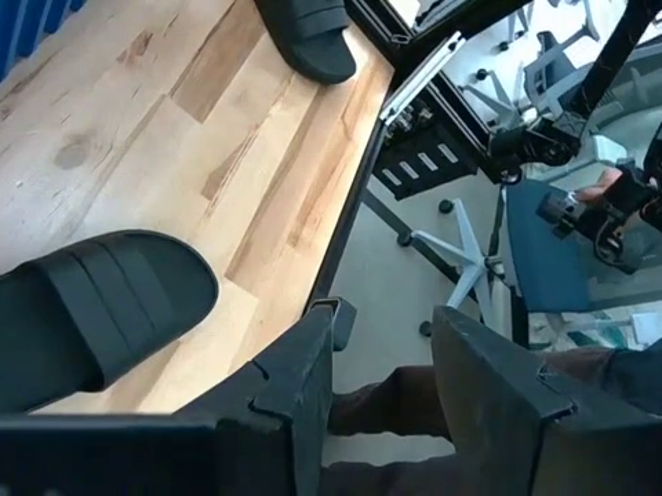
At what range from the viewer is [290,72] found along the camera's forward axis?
526mm

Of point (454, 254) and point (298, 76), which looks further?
point (454, 254)

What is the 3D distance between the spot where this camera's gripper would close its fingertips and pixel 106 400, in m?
0.30

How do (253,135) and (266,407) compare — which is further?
(253,135)

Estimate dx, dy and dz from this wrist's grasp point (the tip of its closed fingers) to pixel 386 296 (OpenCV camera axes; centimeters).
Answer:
(20.5, 17.2, 163.6)

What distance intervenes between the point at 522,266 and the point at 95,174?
1.49 m

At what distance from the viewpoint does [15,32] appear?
273 mm

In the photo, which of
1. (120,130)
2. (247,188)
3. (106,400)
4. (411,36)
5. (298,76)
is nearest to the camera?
(106,400)

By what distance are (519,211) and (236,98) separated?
1.39 m

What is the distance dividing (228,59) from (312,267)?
0.23 m

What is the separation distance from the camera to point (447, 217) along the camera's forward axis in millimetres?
2162

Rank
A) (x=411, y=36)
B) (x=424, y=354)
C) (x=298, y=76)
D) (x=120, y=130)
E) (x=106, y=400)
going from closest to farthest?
(x=106, y=400), (x=120, y=130), (x=298, y=76), (x=411, y=36), (x=424, y=354)

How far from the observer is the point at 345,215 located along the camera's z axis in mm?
537

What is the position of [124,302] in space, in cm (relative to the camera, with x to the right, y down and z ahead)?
(-13.7, 3.6, 30.1)

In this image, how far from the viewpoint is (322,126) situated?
1.778 feet

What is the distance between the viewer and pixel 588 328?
6.078 feet

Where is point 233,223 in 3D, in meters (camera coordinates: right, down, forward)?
(-0.093, -0.023, 0.435)

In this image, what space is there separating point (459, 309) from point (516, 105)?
1.39 m

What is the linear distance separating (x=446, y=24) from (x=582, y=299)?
1.50m

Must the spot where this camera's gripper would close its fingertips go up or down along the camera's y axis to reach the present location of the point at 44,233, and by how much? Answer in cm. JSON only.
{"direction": "up", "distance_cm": 3.0}

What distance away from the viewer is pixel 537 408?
6.0 cm

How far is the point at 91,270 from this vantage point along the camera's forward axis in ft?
0.96

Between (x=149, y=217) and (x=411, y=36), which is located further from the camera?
(x=411, y=36)

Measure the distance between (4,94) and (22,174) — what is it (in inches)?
2.38

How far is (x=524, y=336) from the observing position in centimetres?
218.6

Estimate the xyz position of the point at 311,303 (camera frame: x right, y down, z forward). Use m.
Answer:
(-0.020, 0.059, 0.471)

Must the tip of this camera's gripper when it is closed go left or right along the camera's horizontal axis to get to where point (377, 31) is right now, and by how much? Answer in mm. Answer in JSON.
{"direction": "right", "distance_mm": 51}
